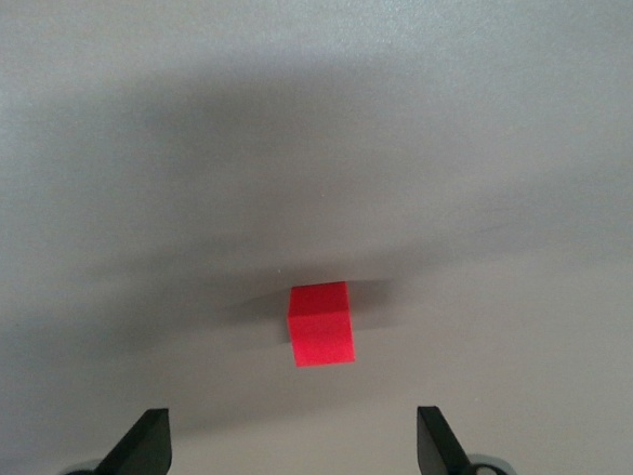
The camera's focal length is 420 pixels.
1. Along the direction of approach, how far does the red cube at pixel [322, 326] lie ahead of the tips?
2.9 in
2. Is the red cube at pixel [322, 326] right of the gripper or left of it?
Right
